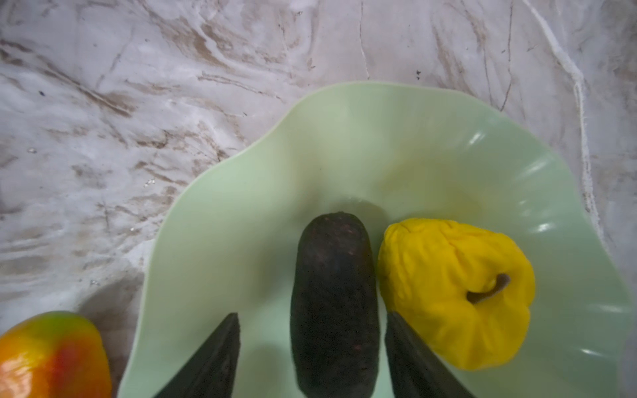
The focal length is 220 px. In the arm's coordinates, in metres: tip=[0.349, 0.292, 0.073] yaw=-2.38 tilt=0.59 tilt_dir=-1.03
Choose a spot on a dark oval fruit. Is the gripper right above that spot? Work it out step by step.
Dark oval fruit: pixel (334, 328)
Going straight down, the gripper lands at: (310, 318)
Gap right in the picture ≈ 0.011 m
Gap up in the picture ≈ -0.003 m
Picture right, in the arm's axes = (cos(yaw), sin(yaw)) = (cos(-2.38), sin(-2.38)) = (-0.724, -0.690)
Picture up, in the arm's axes = (-sin(yaw), cos(yaw)) = (0.690, -0.724)
Move = gap right × picture right + gap up × picture up = 0.011 × (-0.724, -0.690) + (-0.003) × (0.690, -0.724) = (-0.010, -0.005) m
New position = tip + move = (0.349, 0.292) + (-0.010, -0.005) = (0.339, 0.287) m
Length of the move = √((-0.010)² + (-0.005)²) = 0.011 m
Lined up (within 0.02 m)? 0.011 < 0.02, so yes
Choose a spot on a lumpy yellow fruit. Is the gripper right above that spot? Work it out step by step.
Lumpy yellow fruit: pixel (441, 259)
Going straight down, the gripper lands at: (310, 318)
Gap right in the picture ≈ 0.055 m
Gap up in the picture ≈ 0.025 m
Picture right, in the arm's axes = (cos(yaw), sin(yaw)) = (cos(-2.38), sin(-2.38)) = (-0.724, -0.690)
Picture up, in the arm's axes = (-sin(yaw), cos(yaw)) = (0.690, -0.724)
Move = gap right × picture right + gap up × picture up = 0.055 × (-0.724, -0.690) + 0.025 × (0.690, -0.724) = (-0.023, -0.056) m
New position = tip + move = (0.349, 0.292) + (-0.023, -0.056) = (0.326, 0.236) m
Length of the move = √((-0.023)² + (-0.056)²) = 0.061 m
Lined up (within 0.02 m)? 0.061 ≥ 0.02, so no
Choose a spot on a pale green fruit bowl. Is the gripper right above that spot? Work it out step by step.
Pale green fruit bowl: pixel (386, 152)
Going straight down, the gripper lands at: (310, 318)
Gap right in the picture ≈ 0.038 m
Gap up in the picture ≈ 0.072 m
Picture right, in the arm's axes = (cos(yaw), sin(yaw)) = (cos(-2.38), sin(-2.38)) = (-0.724, -0.690)
Picture up, in the arm's axes = (-sin(yaw), cos(yaw)) = (0.690, -0.724)
Move = gap right × picture right + gap up × picture up = 0.038 × (-0.724, -0.690) + 0.072 × (0.690, -0.724) = (0.022, -0.078) m
New position = tip + move = (0.349, 0.292) + (0.022, -0.078) = (0.371, 0.214) m
Length of the move = √(0.022² + (-0.078)²) = 0.081 m
Lined up (within 0.02 m)? 0.081 ≥ 0.02, so no
